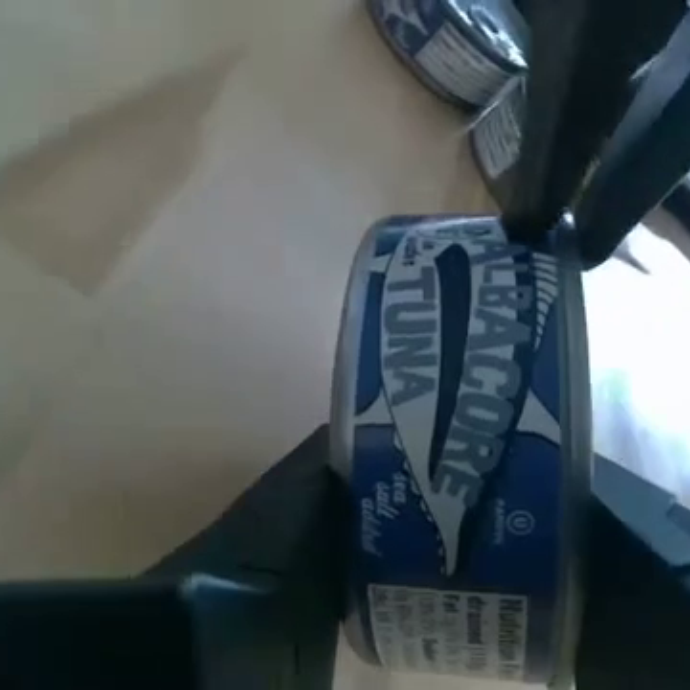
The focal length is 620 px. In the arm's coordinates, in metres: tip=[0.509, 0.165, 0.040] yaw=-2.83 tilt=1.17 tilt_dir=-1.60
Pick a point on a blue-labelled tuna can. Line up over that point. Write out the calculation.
Blue-labelled tuna can: pixel (462, 424)
Spot straight below the gripper: (312, 532)
Offset right in the picture ≈ -0.017 m (measured in the arm's xy plane; from this camera angle, the point appears right of the landing spot)
Offset up in the picture ≈ -0.011 m (measured in the arm's xy plane; from this camera angle, the point appears above the landing spot)
Picture right, in the arm's axes = (cos(yaw), sin(yaw)) = (cos(-2.83), sin(-2.83)) = (-0.952, -0.307)
Picture up, in the arm's axes = (-sin(yaw), cos(yaw)) = (0.307, -0.952)
Move = offset right * picture right + offset up * picture up = -0.017 * (-0.952, -0.307) + (-0.011) * (0.307, -0.952) = (0.013, 0.016) m
New position = tip + move = (0.509, 0.165) + (0.013, 0.016) = (0.522, 0.181) m
Distance to move = sqrt(0.013^2 + 0.016^2) = 0.021 m
Lined up before moving (within 0.02 m)? 0.021 >= 0.02, so no
